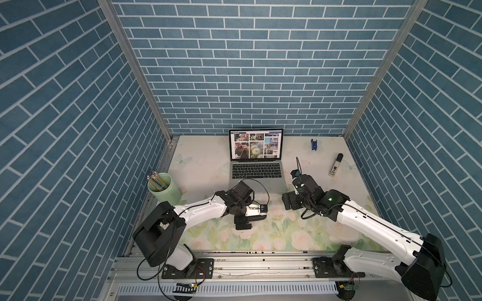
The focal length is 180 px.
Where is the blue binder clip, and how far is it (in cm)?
(314, 142), 118.1 cm
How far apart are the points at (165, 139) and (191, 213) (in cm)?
88.4
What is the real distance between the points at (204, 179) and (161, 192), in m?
0.24
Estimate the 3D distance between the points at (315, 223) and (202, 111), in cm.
86.7
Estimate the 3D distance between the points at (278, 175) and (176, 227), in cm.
68.5
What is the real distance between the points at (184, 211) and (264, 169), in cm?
62.7
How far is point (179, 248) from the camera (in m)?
0.55
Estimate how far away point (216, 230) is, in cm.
85.2
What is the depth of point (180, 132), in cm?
123.8
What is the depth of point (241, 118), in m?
1.16
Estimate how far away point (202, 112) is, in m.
1.12
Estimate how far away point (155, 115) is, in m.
1.10
